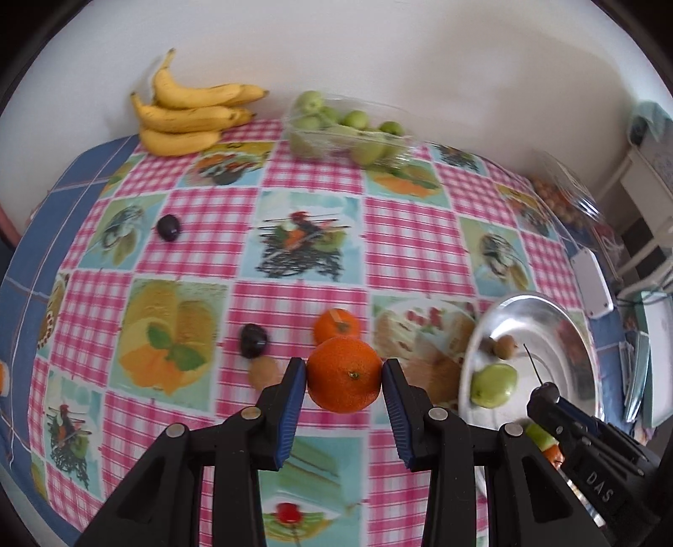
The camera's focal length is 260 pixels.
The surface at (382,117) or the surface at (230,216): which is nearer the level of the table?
The surface at (230,216)
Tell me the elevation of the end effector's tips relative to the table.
0.076 m
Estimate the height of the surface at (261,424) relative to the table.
0.126 m
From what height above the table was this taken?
0.207 m
